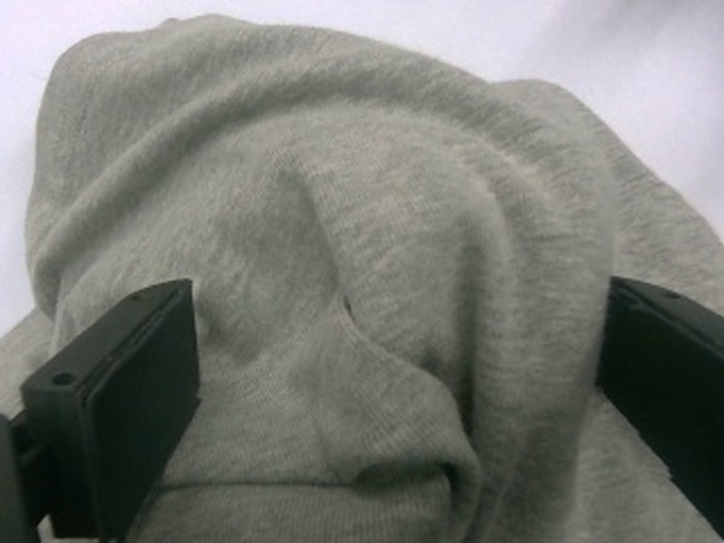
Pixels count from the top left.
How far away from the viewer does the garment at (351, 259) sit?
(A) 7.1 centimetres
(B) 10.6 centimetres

(A)

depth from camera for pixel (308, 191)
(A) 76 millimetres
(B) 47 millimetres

(A)

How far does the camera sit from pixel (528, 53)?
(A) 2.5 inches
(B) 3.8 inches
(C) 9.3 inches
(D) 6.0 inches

(C)

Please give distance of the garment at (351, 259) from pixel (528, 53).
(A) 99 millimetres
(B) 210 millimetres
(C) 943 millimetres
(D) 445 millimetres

(B)

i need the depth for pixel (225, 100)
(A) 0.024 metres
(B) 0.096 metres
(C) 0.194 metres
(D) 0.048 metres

(B)

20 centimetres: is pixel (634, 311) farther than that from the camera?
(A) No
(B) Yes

(A)

